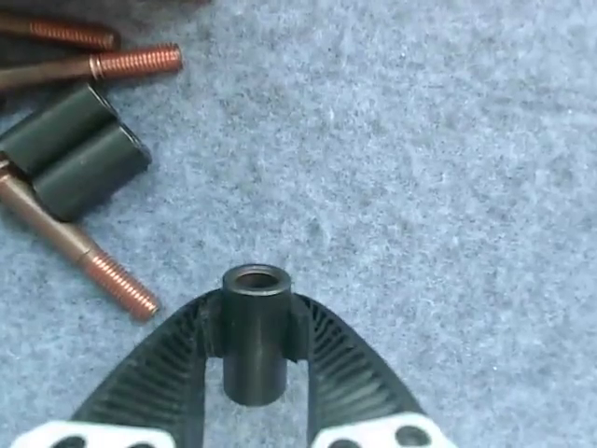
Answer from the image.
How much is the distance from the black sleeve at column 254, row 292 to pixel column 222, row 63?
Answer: Best guess: 9.0 cm.
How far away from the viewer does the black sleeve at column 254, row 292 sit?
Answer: It's 10.7 cm away.
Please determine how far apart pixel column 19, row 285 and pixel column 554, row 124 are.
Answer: Around 19.5 cm, point to point.
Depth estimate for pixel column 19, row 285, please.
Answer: Approximately 14.4 cm.
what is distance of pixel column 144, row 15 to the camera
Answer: Close to 15.2 cm.
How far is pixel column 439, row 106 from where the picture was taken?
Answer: 15.2 cm from the camera.
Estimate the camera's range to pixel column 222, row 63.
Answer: Close to 15.2 cm.
